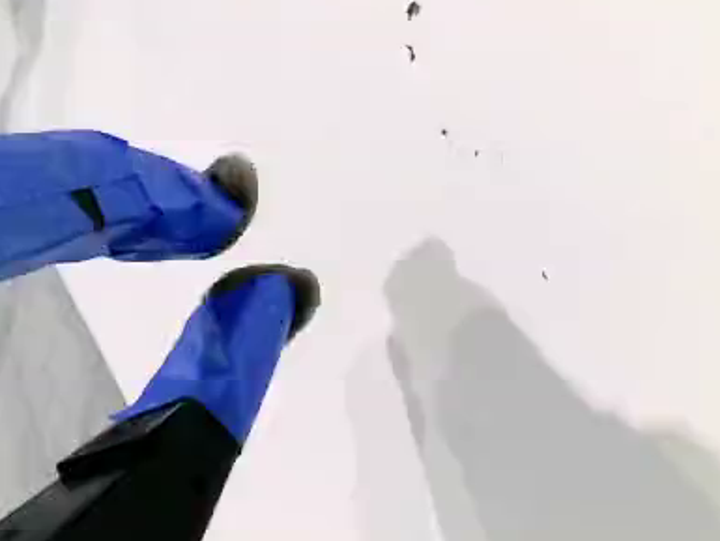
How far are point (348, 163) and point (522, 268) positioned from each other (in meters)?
0.058

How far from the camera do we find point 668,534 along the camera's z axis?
0.113 metres

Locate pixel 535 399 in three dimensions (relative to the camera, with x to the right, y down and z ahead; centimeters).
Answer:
(2.7, 2.0, 13.3)

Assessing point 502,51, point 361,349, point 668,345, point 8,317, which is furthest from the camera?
point 8,317

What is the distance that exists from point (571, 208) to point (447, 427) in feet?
0.151

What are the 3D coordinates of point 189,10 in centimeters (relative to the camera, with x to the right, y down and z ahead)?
(-5.6, -8.5, 27.1)

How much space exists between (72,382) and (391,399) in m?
0.226

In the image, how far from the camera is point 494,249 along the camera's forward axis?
0.142m

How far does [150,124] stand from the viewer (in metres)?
0.296

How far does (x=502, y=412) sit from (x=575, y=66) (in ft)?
0.184

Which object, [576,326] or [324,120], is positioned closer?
[576,326]

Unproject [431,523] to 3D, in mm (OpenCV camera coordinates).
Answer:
(12, 44, 153)

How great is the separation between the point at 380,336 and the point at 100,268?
19.4cm

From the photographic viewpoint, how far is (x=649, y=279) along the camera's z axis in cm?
11.6

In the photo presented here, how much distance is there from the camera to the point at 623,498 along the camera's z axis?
0.119 metres

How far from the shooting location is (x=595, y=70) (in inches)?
4.89

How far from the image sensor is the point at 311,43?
0.198m

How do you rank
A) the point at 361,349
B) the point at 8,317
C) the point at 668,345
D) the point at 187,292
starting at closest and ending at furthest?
the point at 668,345 < the point at 361,349 < the point at 187,292 < the point at 8,317

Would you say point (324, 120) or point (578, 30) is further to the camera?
point (324, 120)

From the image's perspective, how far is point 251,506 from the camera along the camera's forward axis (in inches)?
8.23

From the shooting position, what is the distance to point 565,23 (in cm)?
12.9

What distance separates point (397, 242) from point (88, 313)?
209mm

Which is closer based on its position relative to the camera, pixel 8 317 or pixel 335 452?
pixel 335 452
